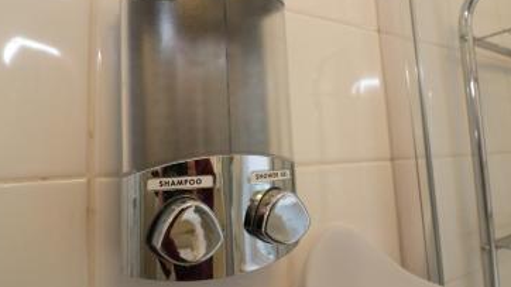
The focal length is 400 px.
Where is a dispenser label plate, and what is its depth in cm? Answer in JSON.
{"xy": [181, 183], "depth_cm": 22.7}
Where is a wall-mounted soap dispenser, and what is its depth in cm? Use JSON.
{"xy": [205, 119], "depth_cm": 24.2}
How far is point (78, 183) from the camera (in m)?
0.243
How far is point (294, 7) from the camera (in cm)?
36.5
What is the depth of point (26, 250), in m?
0.225
